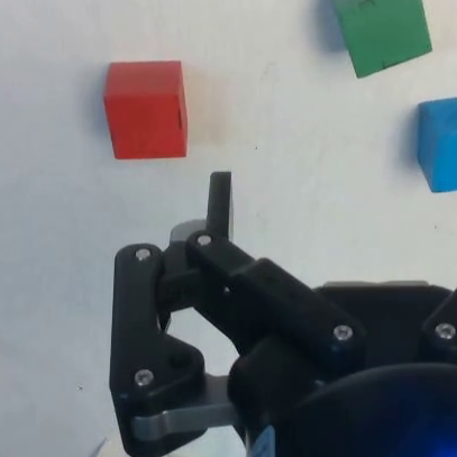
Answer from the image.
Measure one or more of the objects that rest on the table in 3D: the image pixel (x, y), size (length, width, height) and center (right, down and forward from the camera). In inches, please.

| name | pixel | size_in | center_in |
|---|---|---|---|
| red cube | [145, 101] | [2.0, 2.0, 2.0] | [-2.1, -3.3, 19.3] |

